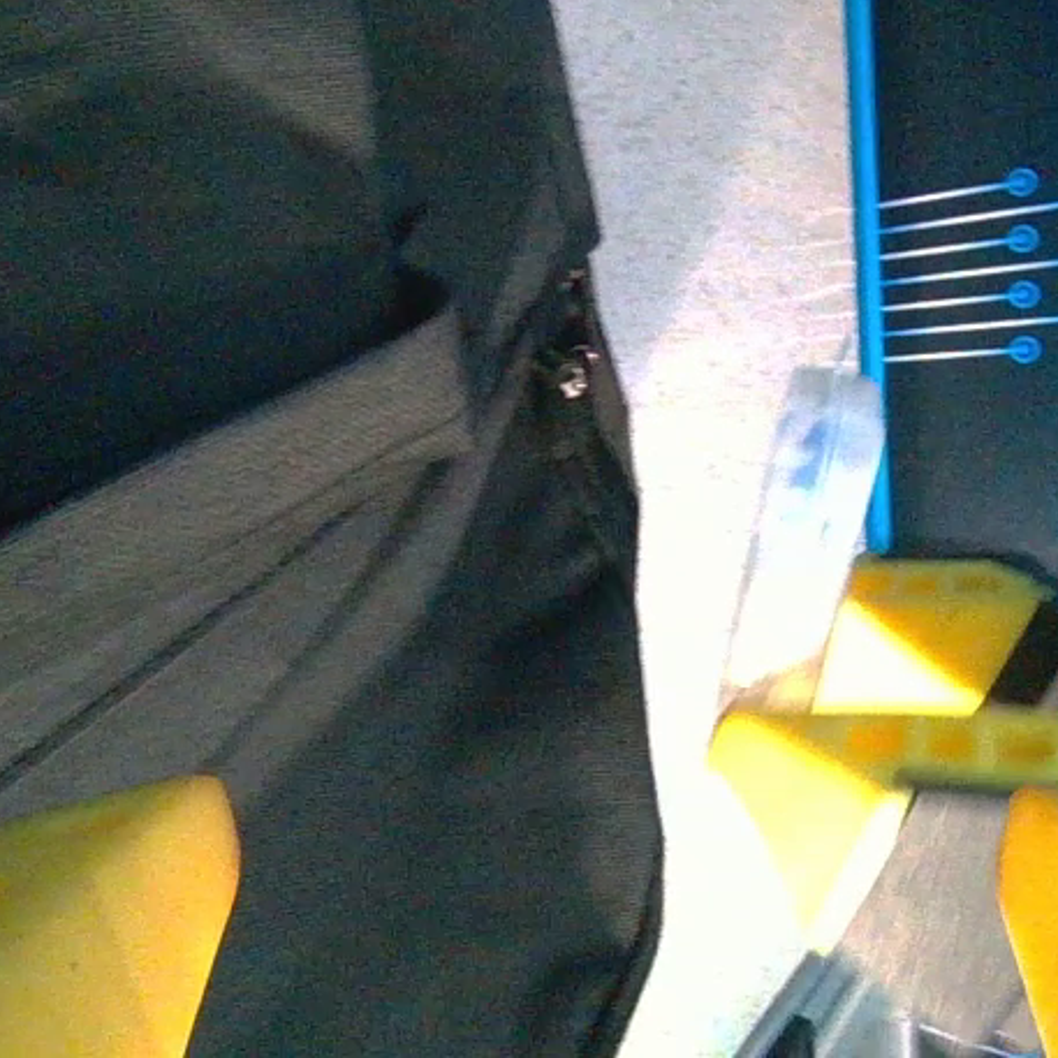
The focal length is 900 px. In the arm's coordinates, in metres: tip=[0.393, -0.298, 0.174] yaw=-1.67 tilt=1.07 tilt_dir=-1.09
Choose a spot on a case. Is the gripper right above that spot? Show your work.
Case: at (806, 491)
Spot straight below the gripper: (102, 711)
Error right in the image: about 0.063 m
Error up in the image: about 0.036 m
Image right, in the arm's axes = (cos(yaw), sin(yaw)) = (cos(-1.67), sin(-1.67)) = (-0.099, -0.995)
Image up, in the arm's axes = (-sin(yaw), cos(yaw)) = (0.995, -0.099)
Move = error right * image right + error up * image up = 0.063 * (-0.099, -0.995) + 0.036 * (0.995, -0.099) = (0.030, -0.066) m
New position = tip + move = (0.393, -0.298) + (0.030, -0.066) = (0.423, -0.364) m
Distance to move = sqrt(0.030^2 + (-0.066)^2) = 0.072 m
Lined up (within 0.02 m)? 0.072 >= 0.02, so no
